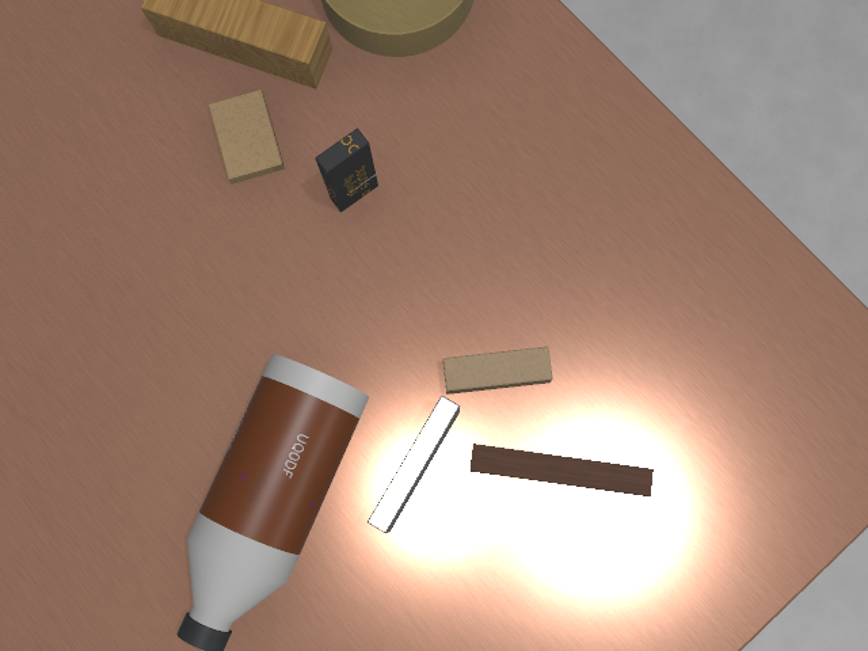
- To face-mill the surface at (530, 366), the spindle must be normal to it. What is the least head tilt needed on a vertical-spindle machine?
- 0 deg
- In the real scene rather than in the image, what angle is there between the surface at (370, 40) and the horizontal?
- 90 deg
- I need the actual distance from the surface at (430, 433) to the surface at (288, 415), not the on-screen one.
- 8.7 centimetres
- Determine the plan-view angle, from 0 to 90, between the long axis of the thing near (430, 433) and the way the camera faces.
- 35 deg
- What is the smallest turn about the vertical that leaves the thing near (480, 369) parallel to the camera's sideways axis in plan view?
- 6 deg
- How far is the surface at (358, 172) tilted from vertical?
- 0 deg
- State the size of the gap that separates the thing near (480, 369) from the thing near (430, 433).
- 0.6 centimetres
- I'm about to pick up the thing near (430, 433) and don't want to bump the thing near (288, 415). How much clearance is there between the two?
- 3.1 centimetres
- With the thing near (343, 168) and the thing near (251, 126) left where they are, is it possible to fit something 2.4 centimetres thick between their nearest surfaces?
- Yes
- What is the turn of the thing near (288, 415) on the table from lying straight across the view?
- 67 deg
